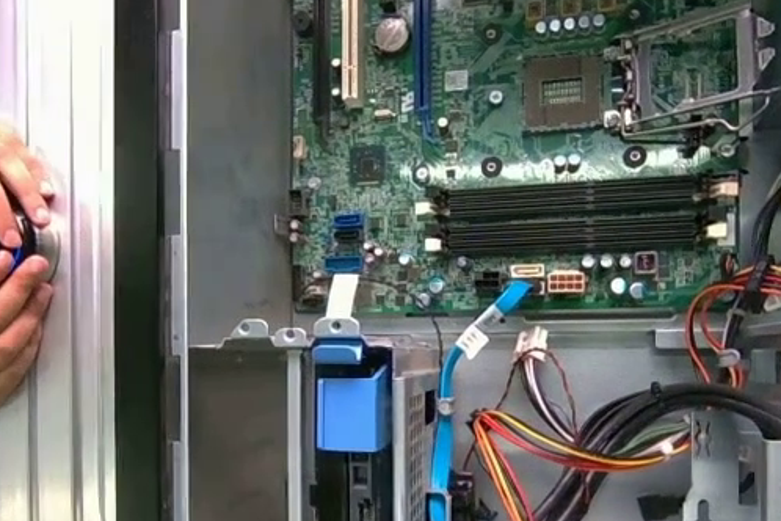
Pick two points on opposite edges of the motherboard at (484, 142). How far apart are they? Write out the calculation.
Physical span ≈ 24.2 cm
Opposite edges: (294, 142), (739, 142)
Span in the image = 739 - 294 = 445 px
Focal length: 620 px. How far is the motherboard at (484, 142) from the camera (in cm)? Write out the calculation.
Distance from the camera = focal length * physical span / span in the image = 620 * 24.2 / 445 = 33.7 cm
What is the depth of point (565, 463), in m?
0.28
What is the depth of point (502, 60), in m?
0.34
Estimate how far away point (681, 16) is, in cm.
31.4
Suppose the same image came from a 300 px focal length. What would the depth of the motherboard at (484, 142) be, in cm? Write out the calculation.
Distance from the camera = focal length * physical span / span in the image = 300 * 24.2 / 445 = 16.3 cm
